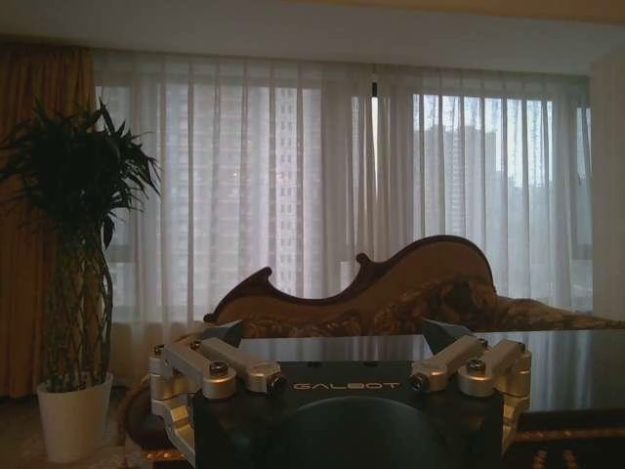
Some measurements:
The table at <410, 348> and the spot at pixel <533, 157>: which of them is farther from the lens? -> spot at pixel <533, 157>
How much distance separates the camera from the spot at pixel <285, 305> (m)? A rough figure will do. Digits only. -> 2.2
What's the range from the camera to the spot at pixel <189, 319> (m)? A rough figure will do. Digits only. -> 2.7
